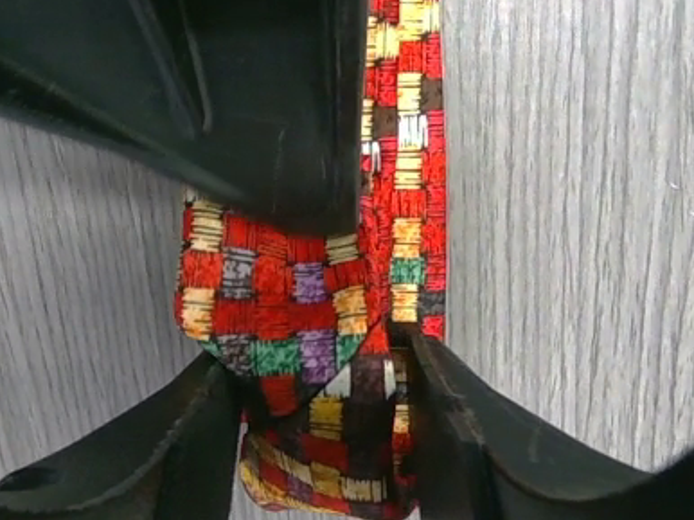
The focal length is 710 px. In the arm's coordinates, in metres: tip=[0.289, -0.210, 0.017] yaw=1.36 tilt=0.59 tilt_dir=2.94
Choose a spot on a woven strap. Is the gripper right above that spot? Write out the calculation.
Woven strap: pixel (292, 308)
Spot straight below the gripper: (331, 344)
Gap right in the picture ≈ -0.006 m
Gap up in the picture ≈ 0.017 m
Picture right, in the arm's axes = (cos(yaw), sin(yaw)) = (cos(1.36), sin(1.36)) = (0.209, 0.978)
Picture up, in the arm's axes = (-sin(yaw), cos(yaw)) = (-0.978, 0.209)
Move = gap right × picture right + gap up × picture up = -0.006 × (0.209, 0.978) + 0.017 × (-0.978, 0.209) = (-0.018, -0.002) m
New position = tip + move = (0.289, -0.210) + (-0.018, -0.002) = (0.271, -0.212) m
Length of the move = √((-0.018)² + (-0.002)²) = 0.018 m
Lined up (within 0.02 m)? 0.018 < 0.02, so yes
